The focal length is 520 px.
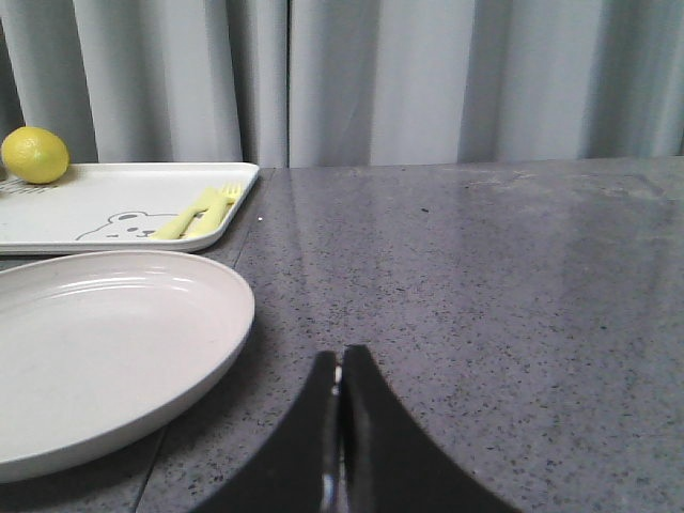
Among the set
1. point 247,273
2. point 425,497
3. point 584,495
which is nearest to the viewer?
point 425,497

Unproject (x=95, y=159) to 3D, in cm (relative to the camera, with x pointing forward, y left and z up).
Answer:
(73.9, 33.9, 11.7)

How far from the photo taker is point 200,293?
346 millimetres

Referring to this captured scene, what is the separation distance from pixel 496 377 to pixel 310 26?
0.502 metres

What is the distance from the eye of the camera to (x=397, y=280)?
1.269 feet

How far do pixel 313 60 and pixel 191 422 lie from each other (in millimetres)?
515

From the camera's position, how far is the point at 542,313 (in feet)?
1.113

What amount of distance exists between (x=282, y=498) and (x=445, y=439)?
191 mm

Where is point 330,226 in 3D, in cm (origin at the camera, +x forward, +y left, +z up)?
(49.5, 0.8, 1.7)

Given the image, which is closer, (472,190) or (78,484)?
(78,484)

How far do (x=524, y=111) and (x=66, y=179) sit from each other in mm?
598

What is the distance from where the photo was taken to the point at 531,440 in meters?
0.237

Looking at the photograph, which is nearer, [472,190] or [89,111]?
[472,190]

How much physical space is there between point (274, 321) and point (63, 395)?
12.2 cm

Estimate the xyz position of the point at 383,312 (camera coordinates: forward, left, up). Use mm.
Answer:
(342, -29, -45)

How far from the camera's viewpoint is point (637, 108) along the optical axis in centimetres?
72.6

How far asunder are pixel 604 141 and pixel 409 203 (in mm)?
364

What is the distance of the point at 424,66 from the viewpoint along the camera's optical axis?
0.678 m

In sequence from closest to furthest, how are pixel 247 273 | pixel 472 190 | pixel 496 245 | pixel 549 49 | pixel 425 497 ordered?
pixel 425 497 < pixel 247 273 < pixel 496 245 < pixel 472 190 < pixel 549 49

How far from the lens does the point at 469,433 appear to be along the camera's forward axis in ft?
0.790

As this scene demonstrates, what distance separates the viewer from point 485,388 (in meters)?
0.270

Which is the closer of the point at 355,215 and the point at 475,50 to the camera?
the point at 355,215

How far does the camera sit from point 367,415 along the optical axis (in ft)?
0.276
